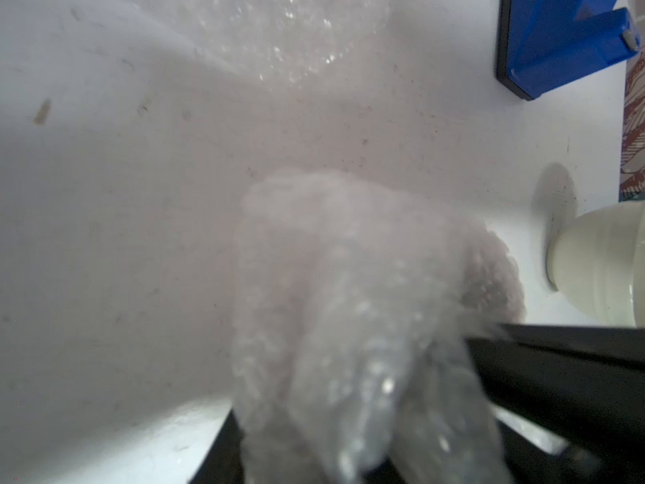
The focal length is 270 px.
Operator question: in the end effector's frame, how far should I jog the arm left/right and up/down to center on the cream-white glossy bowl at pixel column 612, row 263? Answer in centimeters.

27.1 right; 3.4 down

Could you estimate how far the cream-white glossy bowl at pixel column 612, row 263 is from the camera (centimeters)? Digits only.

23.0

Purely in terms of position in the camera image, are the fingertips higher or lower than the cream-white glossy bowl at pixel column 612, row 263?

lower

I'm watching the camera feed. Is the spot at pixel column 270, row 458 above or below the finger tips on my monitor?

below

